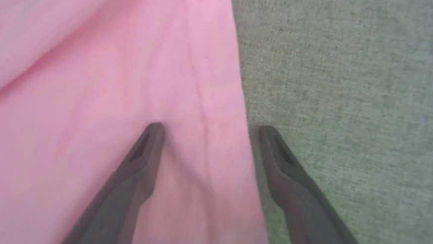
Depth to the shorts at pixel (59, 128), please. No need to be exact. Say it as you would aloud.
Answer:
Ten centimetres.
Depth to point (124, 120), please. No need to be exact. Say it as you would aloud.
Answer:
Ten centimetres.
Depth to point (382, 229), please. No need to be exact. Say it as you would aloud.
Answer:
Ten centimetres.
